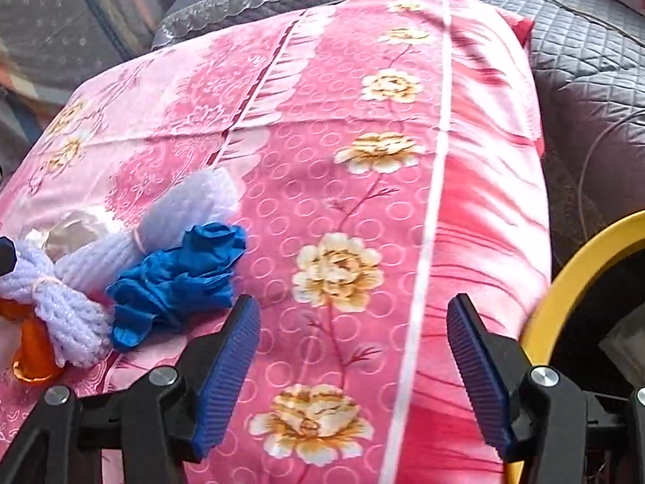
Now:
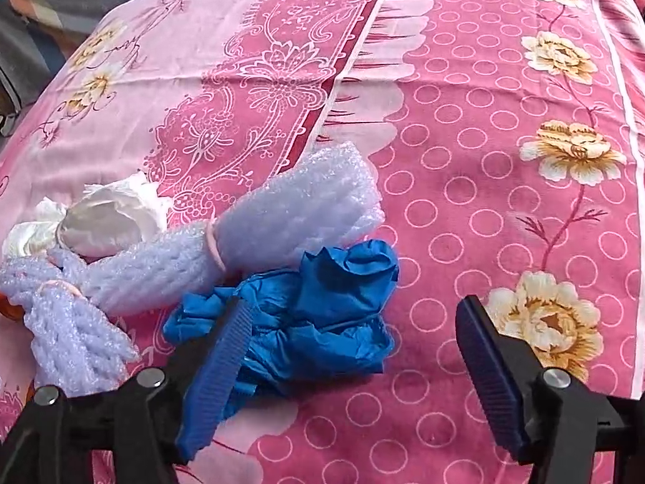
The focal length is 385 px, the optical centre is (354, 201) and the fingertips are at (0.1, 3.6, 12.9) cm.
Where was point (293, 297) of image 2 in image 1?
[177, 258]
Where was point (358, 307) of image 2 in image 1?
[214, 261]
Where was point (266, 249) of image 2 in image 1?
[166, 234]
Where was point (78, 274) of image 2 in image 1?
[53, 266]
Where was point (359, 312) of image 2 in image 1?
[215, 264]
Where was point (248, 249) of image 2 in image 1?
[157, 236]
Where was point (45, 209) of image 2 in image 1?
[33, 237]
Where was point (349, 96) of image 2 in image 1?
[237, 139]
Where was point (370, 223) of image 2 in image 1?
[224, 212]
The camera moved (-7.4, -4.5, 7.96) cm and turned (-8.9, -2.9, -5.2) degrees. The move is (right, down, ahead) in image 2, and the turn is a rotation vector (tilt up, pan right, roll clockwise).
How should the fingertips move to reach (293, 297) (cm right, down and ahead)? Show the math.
In image 1: (177, 258)
Lens distortion: large, but it has little effect on this depth
Without the rotation = (177, 258) rotated by (8.9, 2.9, 5.2) degrees = (200, 182)
Disparity in y = 182 − 297 = -115 px
Pixels from centre = 182 − 201 = -19 px
Depth = (focal length × move down − pixels from centre × move ahead) / disparity = (385 × (-4.5) − (-19) × 7.96) / (-115) = (-1732.5 − (-151.24)) / (-115) = -1581.26 / (-115) = 13.8 cm
Right of the camera = (x − centre x) × depth / focal length = (293 − 354) × 13.8 / 385 = -2.2 cm
Down from the camera = (y − centre y) × depth / focal length = (297 − 201) × 13.8 / 385 = 3.4 cm
From the fingertips = (right, down, depth) − fingertips = (-2.2, 3.4, 13.8) − (0.1, 3.6, 12.9) = (-2.3, -0.2, 0.9) cm
If I closed now, would that point be between the fingertips? maybe
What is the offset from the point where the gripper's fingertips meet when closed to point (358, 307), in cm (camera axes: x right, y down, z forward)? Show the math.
In image 1: (214, 261)
Lens distortion: too large to triangulate
Depth ≈ 13.9 cm
Right of the camera = (x − centre x) × depth / focal length = (358 − 354) × 13.9 / 385 = 0.1 cm
Down from the camera = (y − centre y) × depth / focal length = (307 − 201) × 13.9 / 385 = 3.8 cm
From the fingertips = (right, down, depth) − fingertips = (0.1, 3.8, 13.9) − (0.1, 3.6, 12.9) = (0.0, 0.2, 1.0) cm
If I closed now, would that point be between the fingertips? maybe
